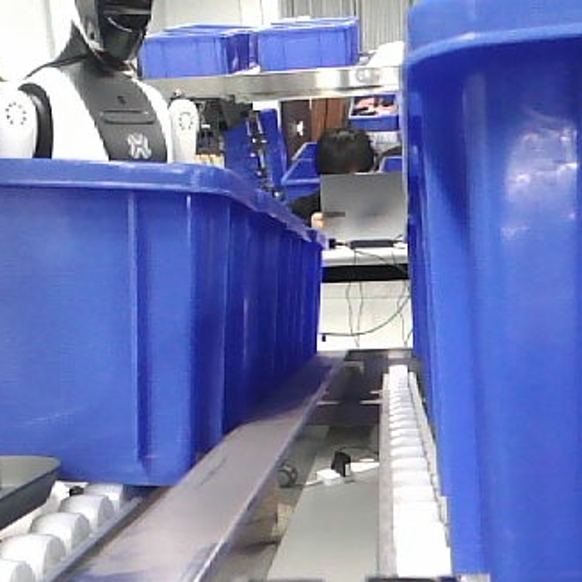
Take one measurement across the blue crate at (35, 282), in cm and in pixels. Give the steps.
Actual size ≈ 15.6 cm
Endpoints: (31, 452), (39, 160)
Size in the image = √((39 − 31)² + (452 − 160)²) = 292 px
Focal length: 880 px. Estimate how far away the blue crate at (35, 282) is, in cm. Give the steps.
Distance = focal length × actual size / size in the image = 880 × 15.6 / 292 = 47.0 cm
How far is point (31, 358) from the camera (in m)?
0.475
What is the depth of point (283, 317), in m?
0.802
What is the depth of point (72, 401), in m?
0.477
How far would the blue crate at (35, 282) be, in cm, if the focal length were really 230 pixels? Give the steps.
Distance = focal length × actual size / size in the image = 230 × 15.6 / 292 = 12.3 cm
